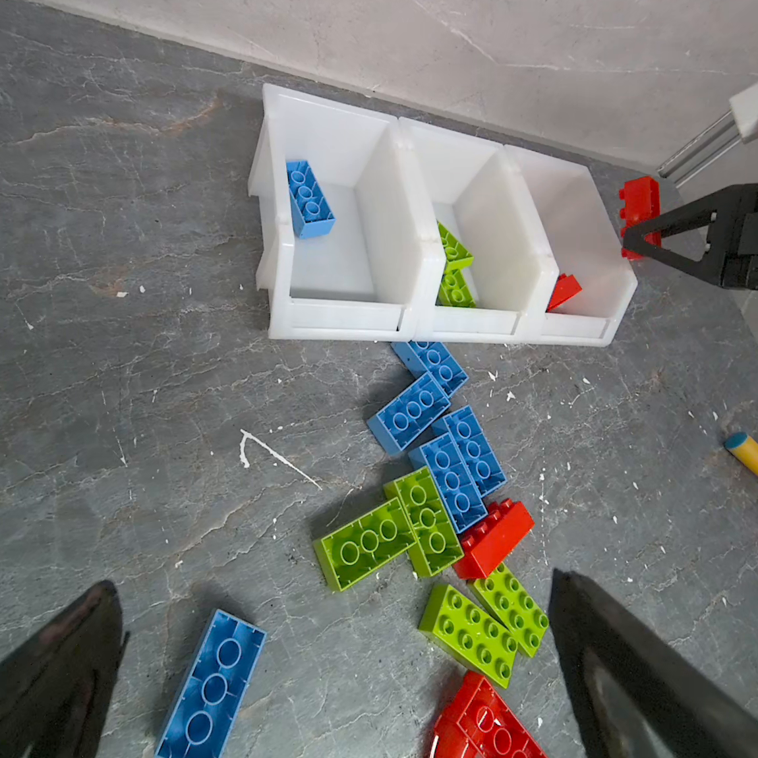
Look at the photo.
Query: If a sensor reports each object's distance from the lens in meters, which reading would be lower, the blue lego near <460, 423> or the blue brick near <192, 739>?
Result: the blue brick
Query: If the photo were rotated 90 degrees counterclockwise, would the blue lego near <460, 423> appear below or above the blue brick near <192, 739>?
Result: above
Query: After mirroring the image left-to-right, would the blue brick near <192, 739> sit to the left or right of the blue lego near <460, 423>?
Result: right
